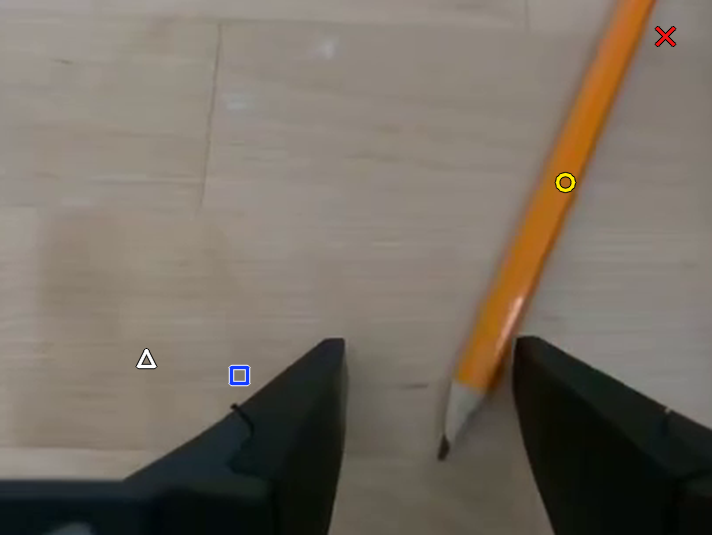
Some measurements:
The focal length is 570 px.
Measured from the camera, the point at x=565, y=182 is 113 millimeters away.
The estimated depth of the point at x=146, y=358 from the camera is 107 millimeters.
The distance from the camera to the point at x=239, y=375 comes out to 106 millimeters.
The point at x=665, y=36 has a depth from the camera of 125 millimeters.
